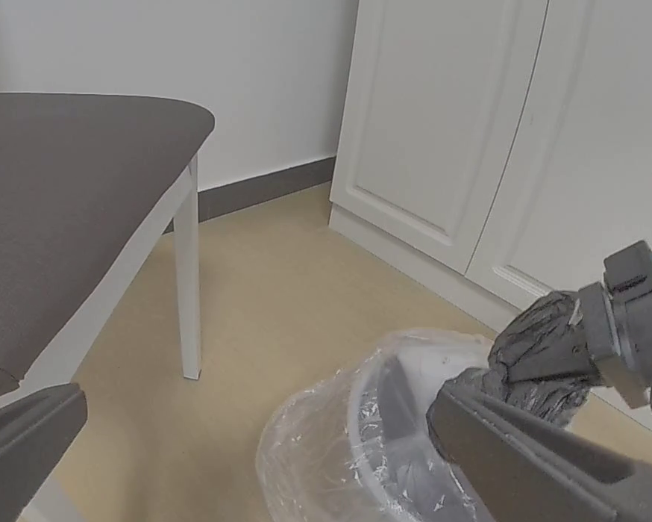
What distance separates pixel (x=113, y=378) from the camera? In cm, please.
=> 56.4
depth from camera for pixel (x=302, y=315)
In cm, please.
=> 78.1
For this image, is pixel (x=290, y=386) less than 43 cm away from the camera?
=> No.
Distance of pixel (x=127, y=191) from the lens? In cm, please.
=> 20.4
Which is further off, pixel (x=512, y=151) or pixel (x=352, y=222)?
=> pixel (x=352, y=222)
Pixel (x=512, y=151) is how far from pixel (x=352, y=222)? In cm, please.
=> 45.3
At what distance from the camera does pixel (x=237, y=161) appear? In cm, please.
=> 97.5
